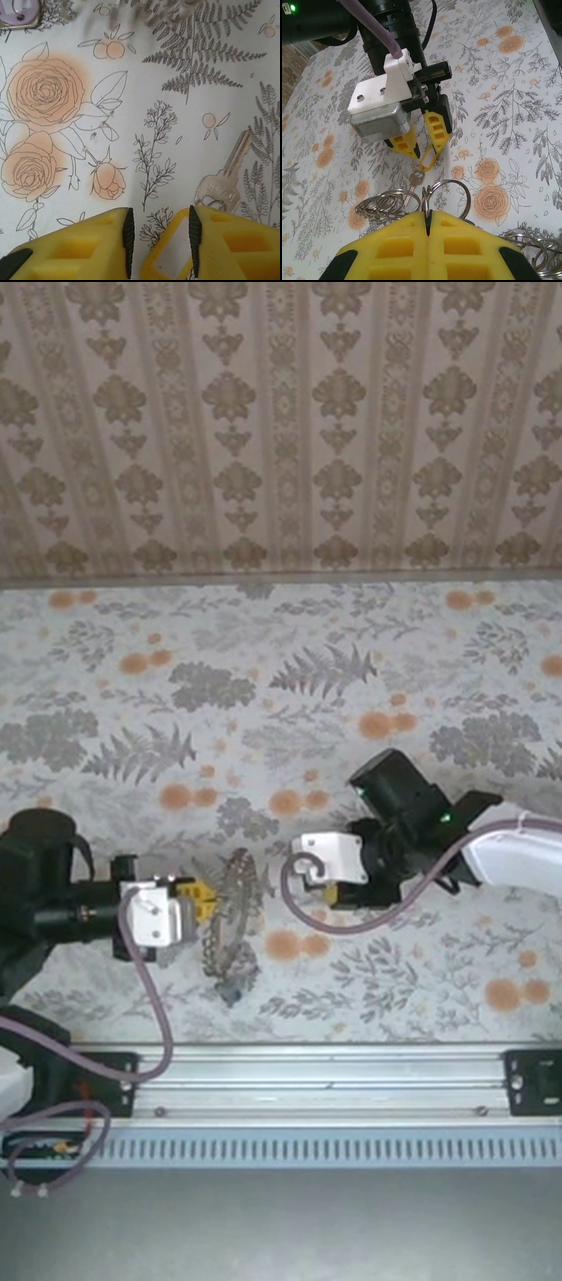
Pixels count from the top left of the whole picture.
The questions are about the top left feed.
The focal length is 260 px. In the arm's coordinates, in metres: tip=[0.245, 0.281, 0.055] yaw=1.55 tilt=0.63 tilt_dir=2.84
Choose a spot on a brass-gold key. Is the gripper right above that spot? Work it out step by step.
Brass-gold key: at (223, 178)
Going straight down, the gripper lands at: (144, 202)
Offset right in the image: about 0.045 m
Offset up in the image: about 0.012 m
Image right, in the arm's axes = (cos(yaw), sin(yaw)) = (cos(1.55), sin(1.55)) = (0.021, 1.000)
Image up, in the arm's axes = (-sin(yaw), cos(yaw)) = (-1.000, 0.021)
Move = offset right * image right + offset up * image up = 0.045 * (0.021, 1.000) + 0.012 * (-1.000, 0.021) = (-0.011, 0.045) m
Goal = tip + move = (0.245, 0.281) + (-0.011, 0.045) = (0.234, 0.326) m
Length of the move = sqrt((-0.011)^2 + 0.045^2) = 0.046 m
Lined up (within 0.02 m)? 0.046 >= 0.02, so no
